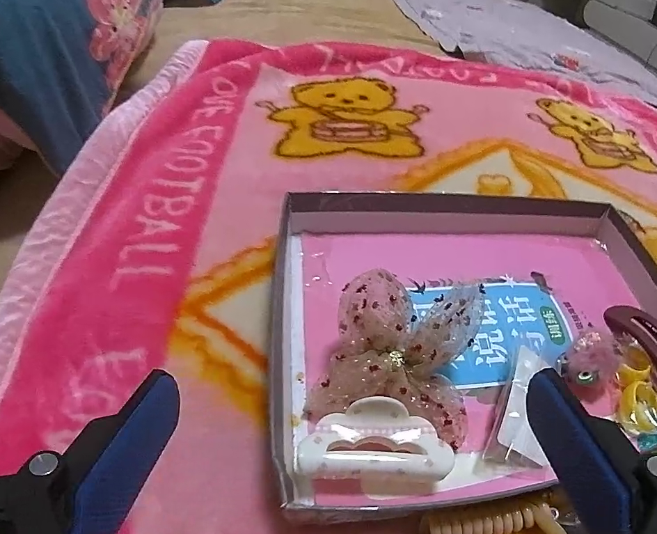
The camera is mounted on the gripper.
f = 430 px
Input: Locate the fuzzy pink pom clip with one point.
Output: [584, 362]
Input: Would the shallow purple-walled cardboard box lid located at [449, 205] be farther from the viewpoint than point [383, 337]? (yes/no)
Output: Yes.
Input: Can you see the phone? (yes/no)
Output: No.
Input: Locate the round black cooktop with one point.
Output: I can't find the round black cooktop in this picture.
